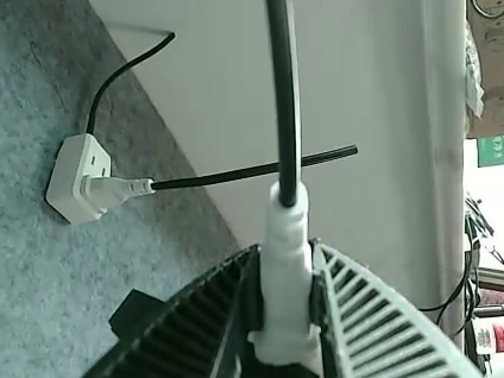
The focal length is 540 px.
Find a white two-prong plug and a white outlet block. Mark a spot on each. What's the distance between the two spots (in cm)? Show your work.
White two-prong plug: pixel (83, 191), depth ≈ 31.1 cm
White outlet block: pixel (81, 157), depth ≈ 31.3 cm
Gap across the image ≈ 2.0 cm
Depth gap = 31.3 - 31.1 = 0.2 cm
Straight-line distance = √(gap across the image² + depth gap²) = √(2.0² + 0.2²) = 2.0 cm
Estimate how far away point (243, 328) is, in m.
0.113
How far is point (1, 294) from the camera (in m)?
0.250
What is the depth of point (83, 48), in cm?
37.3
